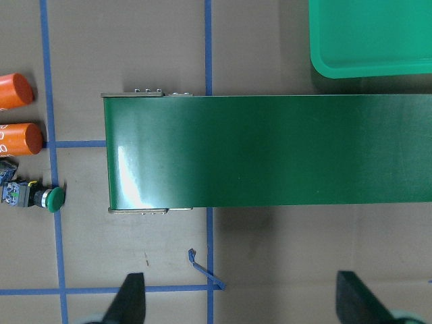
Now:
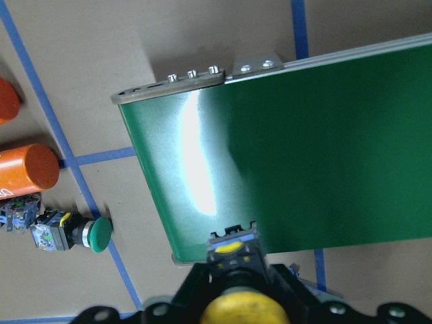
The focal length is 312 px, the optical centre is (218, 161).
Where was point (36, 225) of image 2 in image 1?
[8, 183]
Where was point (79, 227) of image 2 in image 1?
[41, 191]
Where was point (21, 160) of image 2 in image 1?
[23, 129]
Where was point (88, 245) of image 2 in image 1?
[45, 205]
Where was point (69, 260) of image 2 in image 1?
[18, 227]
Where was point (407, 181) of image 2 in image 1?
[251, 167]
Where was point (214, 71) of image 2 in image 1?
[159, 91]
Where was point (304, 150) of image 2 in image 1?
[199, 140]
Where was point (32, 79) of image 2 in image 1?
[46, 86]
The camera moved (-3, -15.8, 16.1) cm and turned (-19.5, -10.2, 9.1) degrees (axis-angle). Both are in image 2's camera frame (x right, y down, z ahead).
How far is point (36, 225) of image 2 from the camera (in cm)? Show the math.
In image 1: (8, 183)
Lens distortion: small
With the camera's turn undone = (8, 183) rotated by (19.5, 10.2, -9.1) degrees = (76, 105)
Shift in y = 105 - 225 = -120 px
Pixels from centre = 105 - 161 = -56 px
Depth = (focal length * move down - pixels from centre * move ahead) / shift = (312 * (-15.8) - (-56) * 16.1) / (-120) = (-4929.6 - (-901.6)) / (-120) = -4028 / (-120) = 33.6 cm
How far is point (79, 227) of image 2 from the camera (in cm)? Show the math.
In image 1: (41, 191)
Lens distortion: small
With the camera's turn undone = (41, 191) rotated by (19.5, 10.2, -9.1) degrees = (105, 107)
Shift in y = 107 - 227 = -120 px
Pixels from centre = 107 - 161 = -54 px
Depth = (focal length * move down - pixels from centre * move ahead) / shift = (312 * (-15.8) - (-54) * 16.1) / (-120) = (-4929.6 - (-869.4)) / (-120) = -4060.2 / (-120) = 33.8 cm
